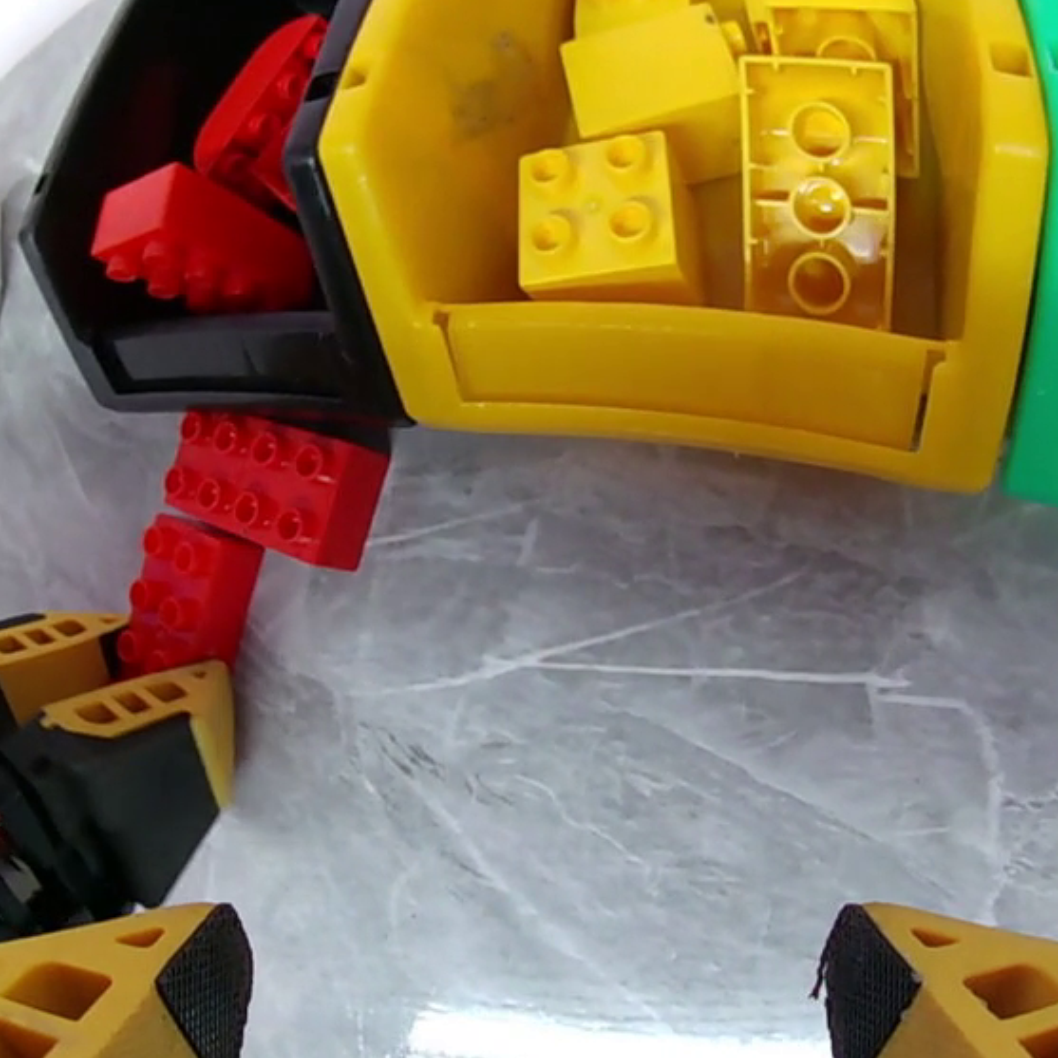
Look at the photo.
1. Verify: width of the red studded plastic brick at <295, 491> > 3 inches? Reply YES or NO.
NO
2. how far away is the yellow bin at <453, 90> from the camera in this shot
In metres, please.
0.144 metres
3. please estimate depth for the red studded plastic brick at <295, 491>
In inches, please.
7.8 inches
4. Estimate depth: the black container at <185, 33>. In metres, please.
0.199 metres
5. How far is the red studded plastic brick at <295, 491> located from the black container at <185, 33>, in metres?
0.164 metres
